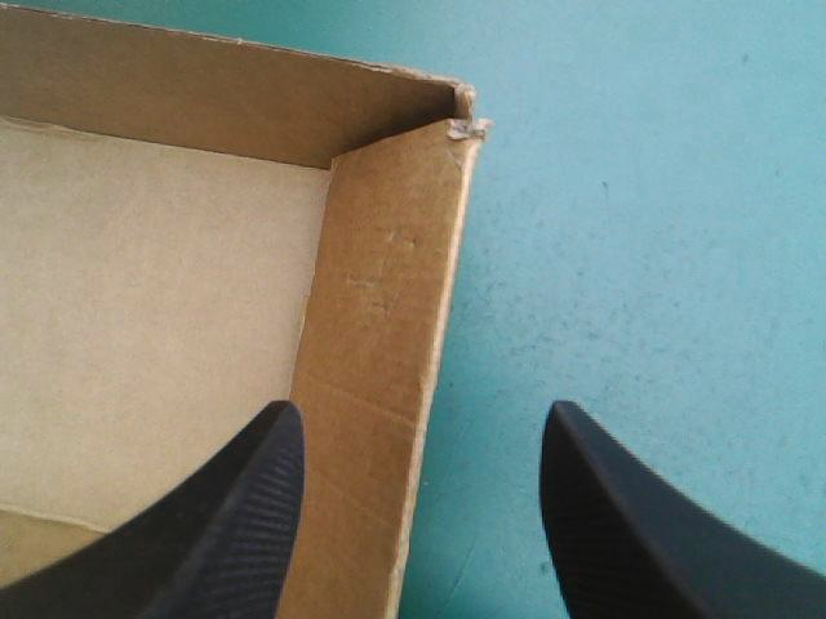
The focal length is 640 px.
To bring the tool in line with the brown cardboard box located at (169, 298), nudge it left.
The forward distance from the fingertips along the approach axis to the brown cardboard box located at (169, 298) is 15.4 cm.
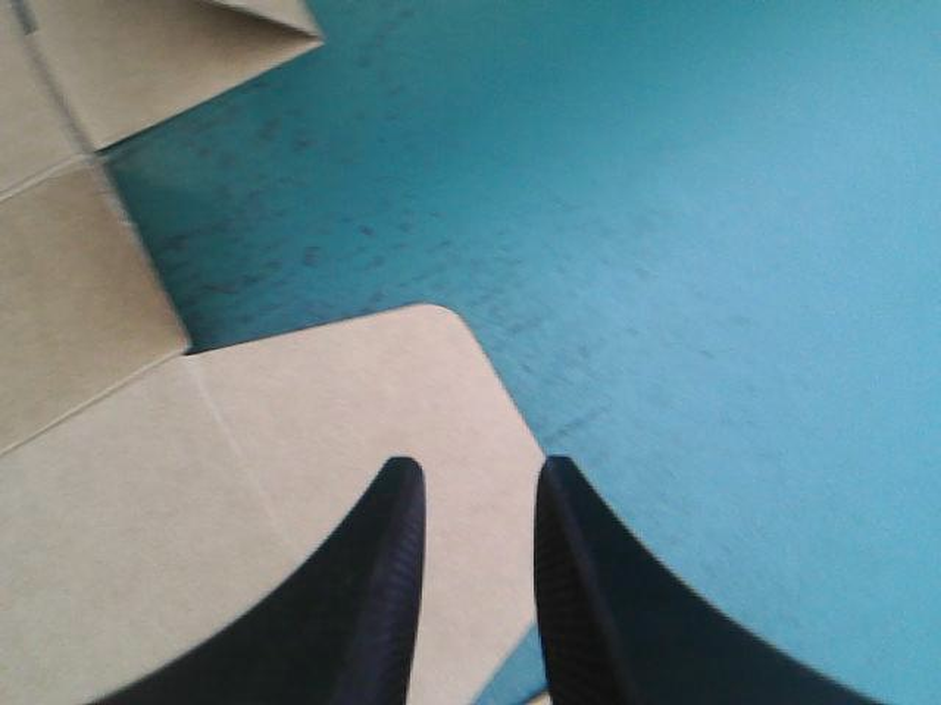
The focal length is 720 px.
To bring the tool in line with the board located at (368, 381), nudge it left.
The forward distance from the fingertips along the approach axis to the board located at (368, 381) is 16.7 cm.
